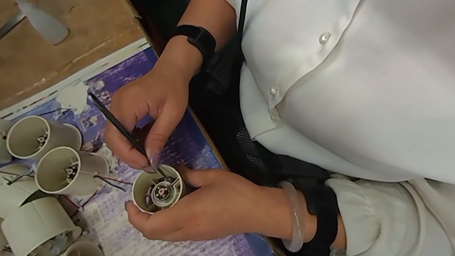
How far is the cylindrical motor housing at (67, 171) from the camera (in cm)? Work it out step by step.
Edge pixels: (36, 167), (108, 176)
True span ≈ 8.7 cm
Span in pixels = √((108 - 36)² + (176 - 167)²) = 73 px
Focal length ≈ 220 px
Distance from the camera = focal length × true span / span in pixels = 220 × 8.7 / 73 = 26.2 cm
